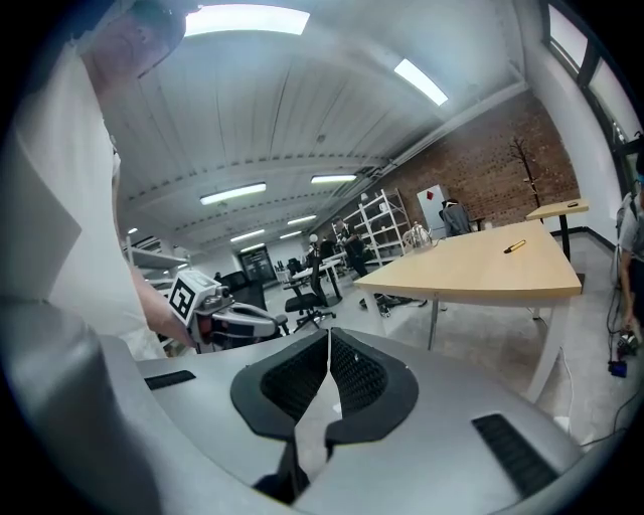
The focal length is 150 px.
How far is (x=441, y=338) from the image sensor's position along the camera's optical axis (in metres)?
0.952

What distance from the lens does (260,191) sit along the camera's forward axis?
3052mm

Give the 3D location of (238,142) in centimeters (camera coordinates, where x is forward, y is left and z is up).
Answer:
(152.4, 119.8, 152.9)

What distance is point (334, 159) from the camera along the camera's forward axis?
8.833 feet

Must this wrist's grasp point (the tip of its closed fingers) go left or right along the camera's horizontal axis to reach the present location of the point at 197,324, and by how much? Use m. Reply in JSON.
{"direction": "left", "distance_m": 0.193}

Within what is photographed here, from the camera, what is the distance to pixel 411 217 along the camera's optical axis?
3.406m

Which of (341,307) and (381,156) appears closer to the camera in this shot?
(341,307)

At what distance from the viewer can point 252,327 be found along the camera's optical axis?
0.200 m

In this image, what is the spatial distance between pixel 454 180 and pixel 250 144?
11.633ft

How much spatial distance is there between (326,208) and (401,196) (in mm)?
2584

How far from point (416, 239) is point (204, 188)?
3.205m

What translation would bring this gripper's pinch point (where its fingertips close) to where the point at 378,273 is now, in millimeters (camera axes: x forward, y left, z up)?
(748, -285, -28)

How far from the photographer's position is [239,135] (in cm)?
142.1

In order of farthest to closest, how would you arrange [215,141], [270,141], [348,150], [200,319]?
[348,150]
[270,141]
[215,141]
[200,319]

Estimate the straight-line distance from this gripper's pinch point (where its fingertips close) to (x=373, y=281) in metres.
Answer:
0.681

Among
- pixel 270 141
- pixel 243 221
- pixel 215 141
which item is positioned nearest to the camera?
pixel 215 141

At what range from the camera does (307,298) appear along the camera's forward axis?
186.3cm

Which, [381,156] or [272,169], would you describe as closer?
[272,169]

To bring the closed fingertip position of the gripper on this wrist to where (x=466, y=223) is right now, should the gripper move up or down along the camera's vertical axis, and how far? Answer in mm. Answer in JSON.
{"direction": "up", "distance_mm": 609}

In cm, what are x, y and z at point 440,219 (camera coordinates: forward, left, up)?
(239.2, -200.3, 72.1)

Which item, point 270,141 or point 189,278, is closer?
point 189,278

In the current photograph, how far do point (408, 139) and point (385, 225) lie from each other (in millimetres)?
2116

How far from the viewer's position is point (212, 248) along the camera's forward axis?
4376 mm

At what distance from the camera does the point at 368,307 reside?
0.883m

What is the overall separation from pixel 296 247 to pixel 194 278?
4.999 metres

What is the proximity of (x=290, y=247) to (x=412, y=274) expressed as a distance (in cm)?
477.2

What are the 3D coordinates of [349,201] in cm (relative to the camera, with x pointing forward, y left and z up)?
(486.5, -63.4, 191.5)
